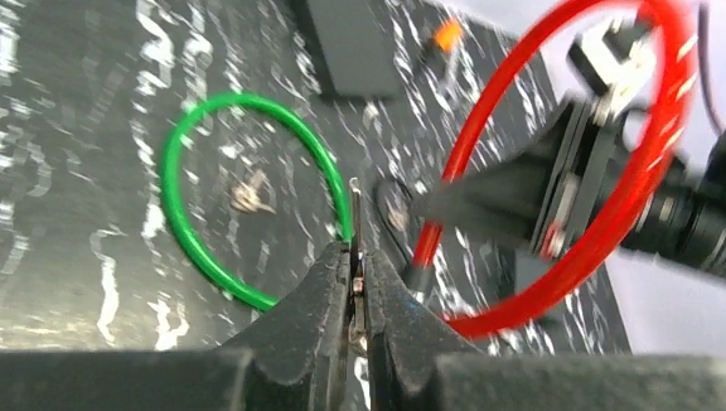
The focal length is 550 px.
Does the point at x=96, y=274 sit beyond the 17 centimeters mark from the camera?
Yes

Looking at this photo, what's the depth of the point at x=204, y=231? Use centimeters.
It's roughly 46.0 centimeters from the lens.

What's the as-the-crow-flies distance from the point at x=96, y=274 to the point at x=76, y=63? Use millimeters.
Roughly 174 millimeters in a straight line.

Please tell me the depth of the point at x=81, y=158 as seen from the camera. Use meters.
I'd estimate 0.415 meters.

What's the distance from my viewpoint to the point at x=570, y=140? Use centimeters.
Its depth is about 32.6 centimeters.

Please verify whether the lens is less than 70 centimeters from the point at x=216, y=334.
Yes

